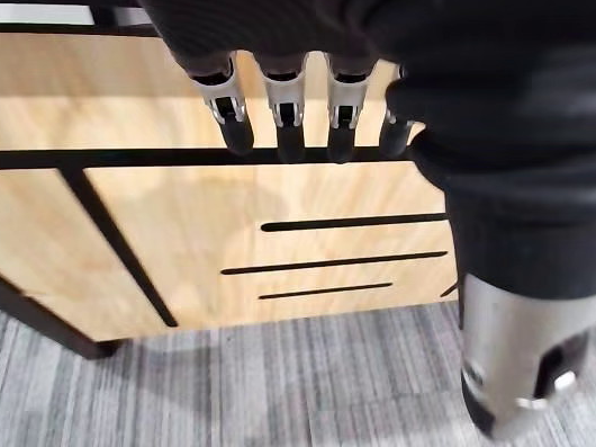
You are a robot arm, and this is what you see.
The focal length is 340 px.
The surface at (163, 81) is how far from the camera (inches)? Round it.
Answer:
8
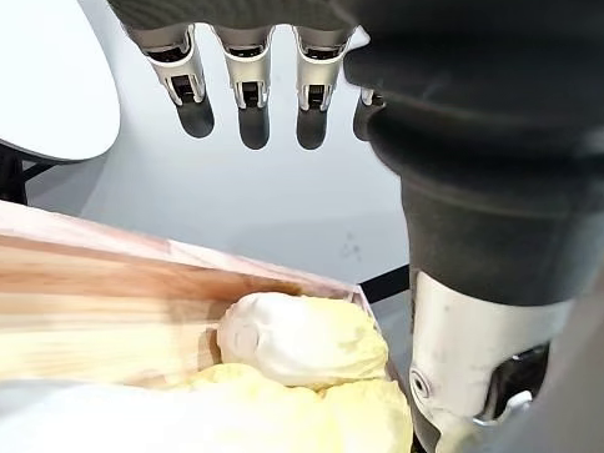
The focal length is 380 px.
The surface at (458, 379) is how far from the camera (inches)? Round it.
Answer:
4
